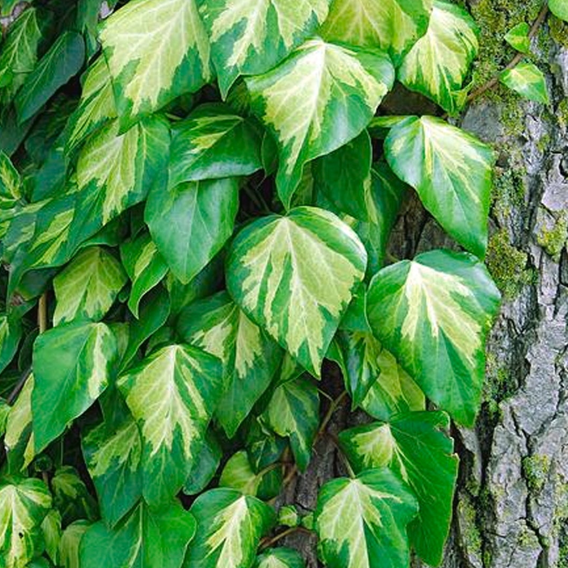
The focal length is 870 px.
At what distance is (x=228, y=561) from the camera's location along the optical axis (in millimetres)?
836

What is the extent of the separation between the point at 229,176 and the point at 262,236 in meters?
0.06

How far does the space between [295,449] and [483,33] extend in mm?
459

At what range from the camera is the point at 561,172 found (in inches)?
33.9

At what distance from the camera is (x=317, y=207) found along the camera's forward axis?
2.63 feet

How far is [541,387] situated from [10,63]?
691 millimetres

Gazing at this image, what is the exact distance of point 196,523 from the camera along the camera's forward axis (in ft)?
2.75

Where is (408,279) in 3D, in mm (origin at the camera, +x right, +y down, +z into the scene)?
(112, -4, 791)

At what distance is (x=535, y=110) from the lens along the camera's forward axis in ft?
2.84

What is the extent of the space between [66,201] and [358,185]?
0.32 m

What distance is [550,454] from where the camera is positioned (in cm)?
88

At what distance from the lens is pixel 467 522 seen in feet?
2.92

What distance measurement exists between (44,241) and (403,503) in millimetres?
438

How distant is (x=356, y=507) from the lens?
2.66ft

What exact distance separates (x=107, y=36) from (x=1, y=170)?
0.30 m

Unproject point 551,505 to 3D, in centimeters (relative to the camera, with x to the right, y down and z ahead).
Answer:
(27, 22, 88)

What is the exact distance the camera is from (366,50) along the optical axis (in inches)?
29.8

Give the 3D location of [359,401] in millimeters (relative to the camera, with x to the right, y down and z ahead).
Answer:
(73, 114, 849)
